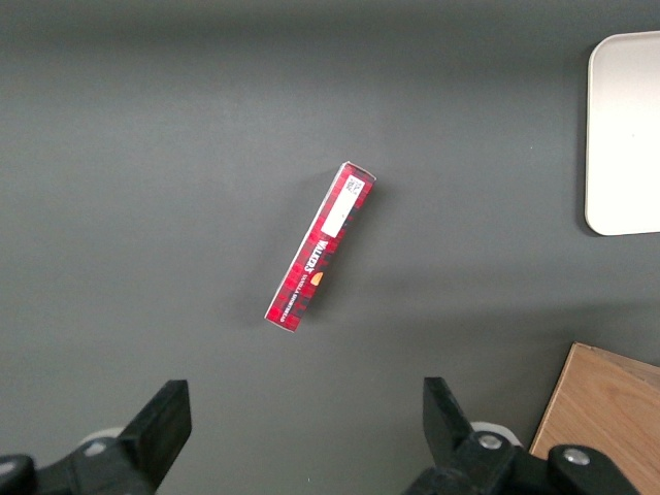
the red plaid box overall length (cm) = 21.3
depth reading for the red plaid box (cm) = 45.5
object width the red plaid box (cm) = 3.8
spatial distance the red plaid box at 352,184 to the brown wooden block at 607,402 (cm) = 41.5
